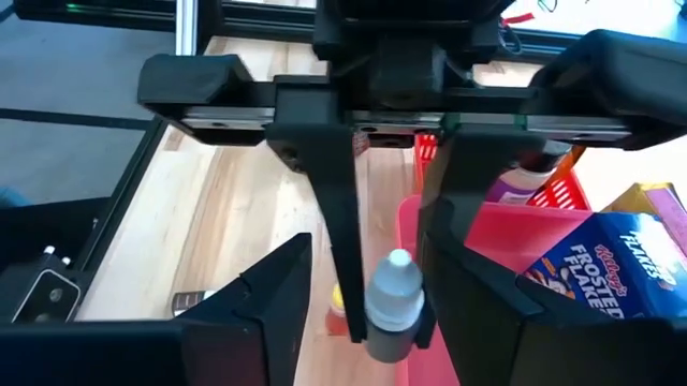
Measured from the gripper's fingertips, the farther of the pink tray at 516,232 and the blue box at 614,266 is the pink tray.
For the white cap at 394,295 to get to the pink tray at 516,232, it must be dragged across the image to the right.
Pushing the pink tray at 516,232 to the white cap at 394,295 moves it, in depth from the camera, closer
